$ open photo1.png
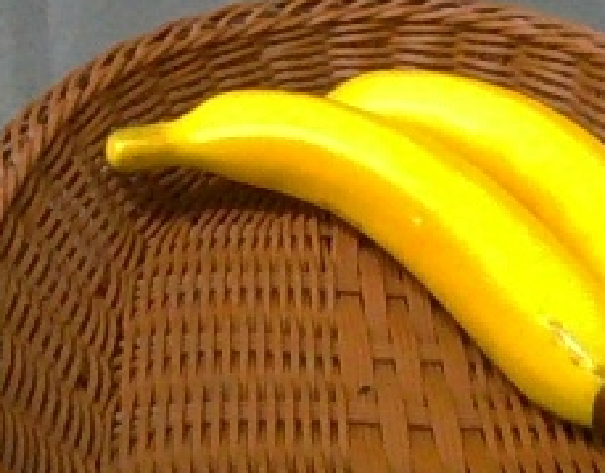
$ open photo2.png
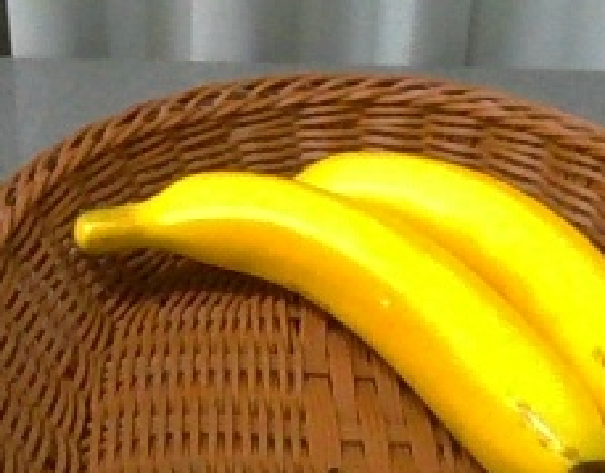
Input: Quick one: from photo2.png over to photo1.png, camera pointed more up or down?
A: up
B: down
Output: B
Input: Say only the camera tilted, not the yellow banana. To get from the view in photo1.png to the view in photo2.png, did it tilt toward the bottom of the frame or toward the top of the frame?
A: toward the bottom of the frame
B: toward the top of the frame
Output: B
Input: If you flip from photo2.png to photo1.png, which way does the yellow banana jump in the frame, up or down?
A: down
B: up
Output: B
